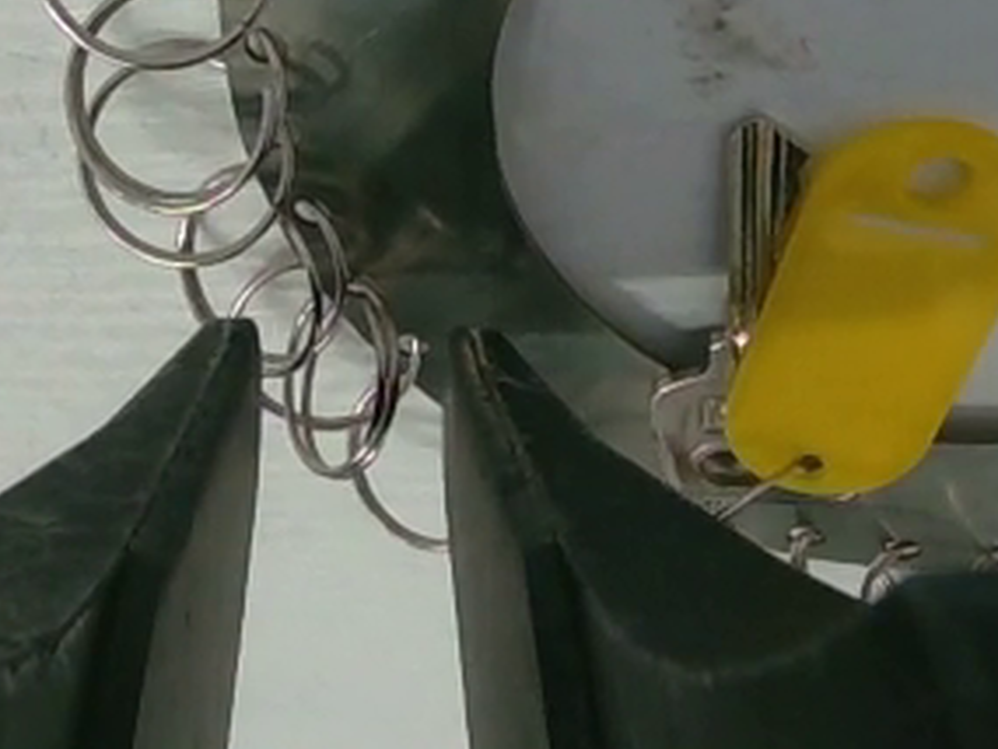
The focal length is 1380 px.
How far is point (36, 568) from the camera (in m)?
0.078
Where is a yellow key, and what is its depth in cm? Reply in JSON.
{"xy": [919, 222], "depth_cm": 13.3}
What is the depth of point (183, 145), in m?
0.154
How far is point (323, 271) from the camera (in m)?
0.153
